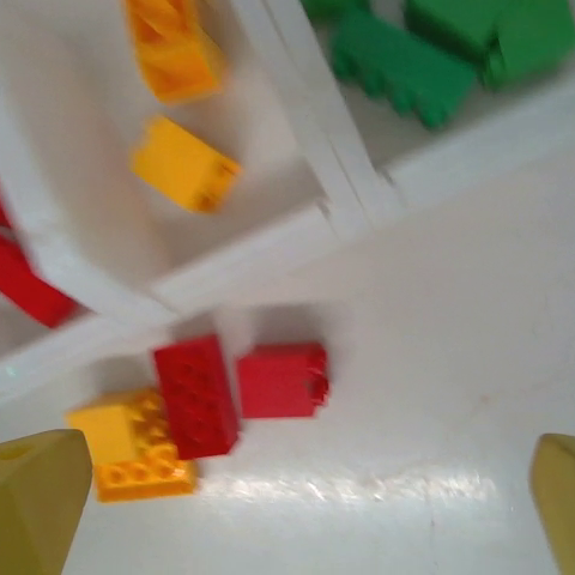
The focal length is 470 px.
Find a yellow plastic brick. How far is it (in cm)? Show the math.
Location: (173, 161)
Opposite edges: (144, 142), (225, 195)
Span in pixels = √((225 − 144)² + (195 − 142)²) = 97 px
Real span ≈ 4.7 cm
Distance = focal length × real span ÷ span in pixels = 470 × 4.7 ÷ 97 = 22.8 cm
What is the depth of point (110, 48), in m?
0.259
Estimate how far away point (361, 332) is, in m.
0.253
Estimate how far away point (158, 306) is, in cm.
22.8
